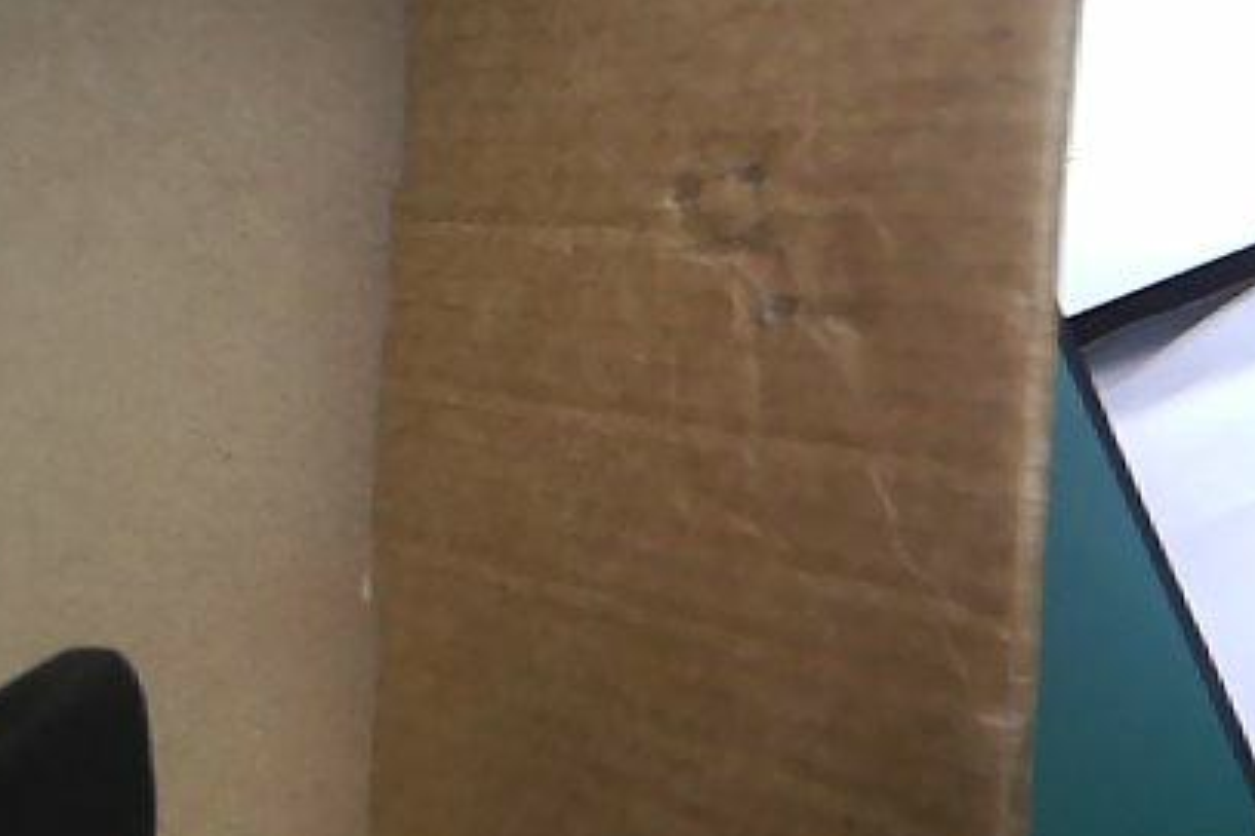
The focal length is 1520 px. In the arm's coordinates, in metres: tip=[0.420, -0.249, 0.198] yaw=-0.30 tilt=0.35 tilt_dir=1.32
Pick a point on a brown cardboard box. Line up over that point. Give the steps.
Brown cardboard box: at (60, 91)
Spot straight below the gripper: (713, 659)
Gap right in the picture: about -0.106 m
Gap up in the picture: about 0.072 m
Picture right, in the arm's axes = (cos(yaw), sin(yaw)) = (cos(-0.30), sin(-0.30)) = (0.955, -0.296)
Picture up, in the arm's axes = (-sin(yaw), cos(yaw)) = (0.296, 0.955)
Move = gap right * picture right + gap up * picture up = -0.106 * (0.955, -0.296) + 0.072 * (0.296, 0.955) = (-0.080, 0.100) m
New position = tip + move = (0.420, -0.249) + (-0.080, 0.100) = (0.340, -0.149) m
Length of the move = sqrt((-0.080)^2 + 0.100^2) = 0.128 m
Lined up to begin with (within 0.02 m)? 0.128 >= 0.02, so no
